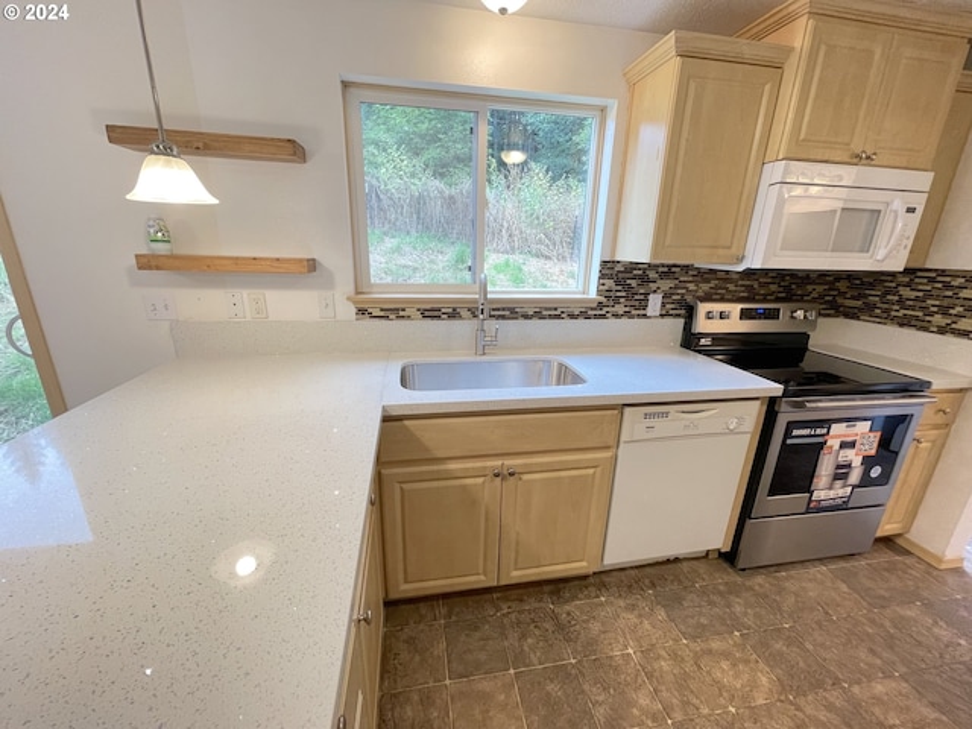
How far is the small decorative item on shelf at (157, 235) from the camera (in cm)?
155.7
